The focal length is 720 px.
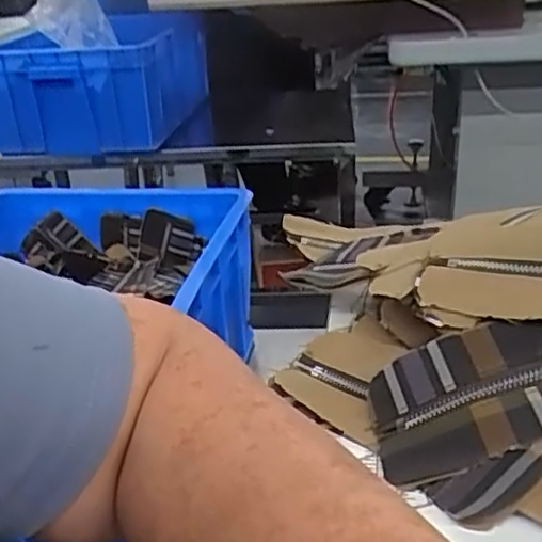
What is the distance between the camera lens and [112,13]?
152.9cm

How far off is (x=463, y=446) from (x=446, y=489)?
0.021 m

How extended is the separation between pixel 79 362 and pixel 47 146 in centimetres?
112.3

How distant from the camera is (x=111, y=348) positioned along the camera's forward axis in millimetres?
270

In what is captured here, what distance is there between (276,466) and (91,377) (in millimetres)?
74

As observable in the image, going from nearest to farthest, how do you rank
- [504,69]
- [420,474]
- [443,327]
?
[420,474]
[443,327]
[504,69]

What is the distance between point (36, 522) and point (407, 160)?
2430mm

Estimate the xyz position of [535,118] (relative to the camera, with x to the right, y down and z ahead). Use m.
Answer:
(0.579, -0.333, 1.611)

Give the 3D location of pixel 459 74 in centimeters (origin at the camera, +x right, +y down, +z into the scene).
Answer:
(38.1, -39.8, 148.5)

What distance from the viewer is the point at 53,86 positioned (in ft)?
4.079

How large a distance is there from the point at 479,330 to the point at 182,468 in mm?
171

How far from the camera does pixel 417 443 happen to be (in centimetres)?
34.0

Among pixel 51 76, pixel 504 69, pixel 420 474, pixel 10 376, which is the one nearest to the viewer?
pixel 10 376

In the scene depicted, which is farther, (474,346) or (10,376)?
(474,346)

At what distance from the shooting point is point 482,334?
35.3 cm

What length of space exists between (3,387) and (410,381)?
0.200 metres

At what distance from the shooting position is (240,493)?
0.245 metres

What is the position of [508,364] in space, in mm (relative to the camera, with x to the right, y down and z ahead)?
(113, 44, 343)

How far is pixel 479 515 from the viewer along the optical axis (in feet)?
0.990

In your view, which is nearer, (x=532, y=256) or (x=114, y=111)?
(x=532, y=256)

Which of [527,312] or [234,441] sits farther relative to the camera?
[527,312]

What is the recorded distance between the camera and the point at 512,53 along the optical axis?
4.344 feet

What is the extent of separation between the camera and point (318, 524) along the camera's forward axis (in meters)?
0.228
